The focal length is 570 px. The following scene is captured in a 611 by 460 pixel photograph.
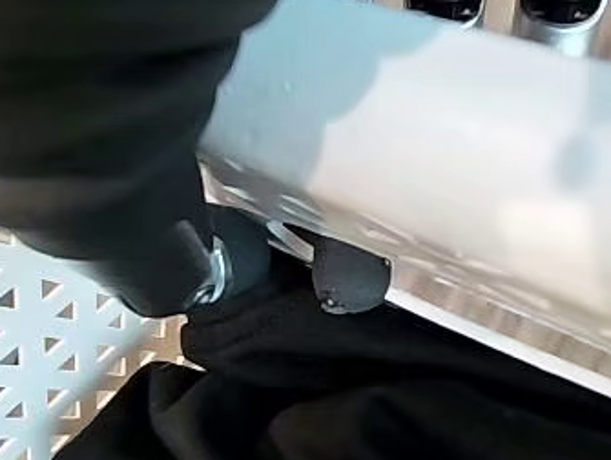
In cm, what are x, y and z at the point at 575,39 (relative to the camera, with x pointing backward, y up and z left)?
(-9.9, 3.4, -4.8)

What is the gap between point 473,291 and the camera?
8.7 cm

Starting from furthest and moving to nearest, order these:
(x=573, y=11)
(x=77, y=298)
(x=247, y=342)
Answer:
(x=77, y=298) → (x=247, y=342) → (x=573, y=11)

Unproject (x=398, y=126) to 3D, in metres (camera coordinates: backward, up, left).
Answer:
(-0.066, 0.012, -0.011)

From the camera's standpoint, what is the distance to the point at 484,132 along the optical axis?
0.203ft

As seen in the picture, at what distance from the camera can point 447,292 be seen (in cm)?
10.9

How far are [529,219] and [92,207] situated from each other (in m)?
0.048

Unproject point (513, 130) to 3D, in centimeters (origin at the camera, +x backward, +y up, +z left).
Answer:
(-6.0, 1.1, -2.2)

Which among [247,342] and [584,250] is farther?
[247,342]

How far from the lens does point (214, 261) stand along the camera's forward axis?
0.101 meters

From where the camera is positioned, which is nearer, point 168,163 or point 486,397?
point 168,163

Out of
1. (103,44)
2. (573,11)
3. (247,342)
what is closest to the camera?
(103,44)

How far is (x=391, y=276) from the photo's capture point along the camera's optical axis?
0.107 m

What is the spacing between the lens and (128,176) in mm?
68

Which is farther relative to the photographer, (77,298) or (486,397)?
(77,298)

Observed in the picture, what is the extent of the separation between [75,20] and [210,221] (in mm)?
50

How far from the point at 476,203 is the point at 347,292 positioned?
0.047 metres

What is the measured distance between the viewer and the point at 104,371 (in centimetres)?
20.5

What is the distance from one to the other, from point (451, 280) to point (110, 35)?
0.185ft

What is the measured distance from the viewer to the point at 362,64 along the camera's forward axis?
6.7 centimetres

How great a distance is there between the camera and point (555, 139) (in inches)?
2.28

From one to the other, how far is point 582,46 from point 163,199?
0.259ft
